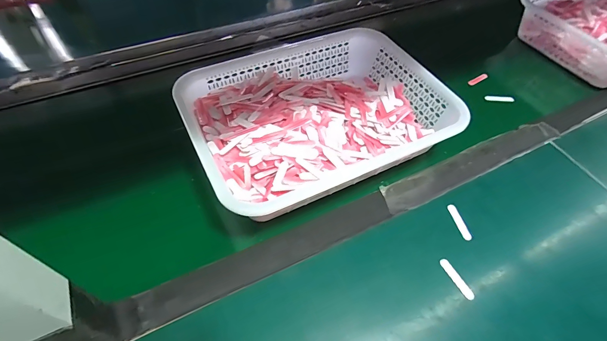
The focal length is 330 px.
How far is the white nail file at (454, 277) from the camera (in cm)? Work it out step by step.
Edge pixels: (441, 259), (473, 299)
Physical size ≈ 6.1 cm
Apparent size = √((473 − 441)² + (299 − 259)²) = 51 px
Distance from the camera = focal length × physical size / apparent size = 330 × 6.1 / 51 = 39.5 cm
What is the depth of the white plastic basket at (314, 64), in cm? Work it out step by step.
Edge pixels: (221, 204), (464, 101)
Physical size ≈ 39.6 cm
Apparent size = √((464 − 221)² + (204 − 101)²) = 264 px
Distance from the camera = focal length × physical size / apparent size = 330 × 39.6 / 264 = 49.5 cm
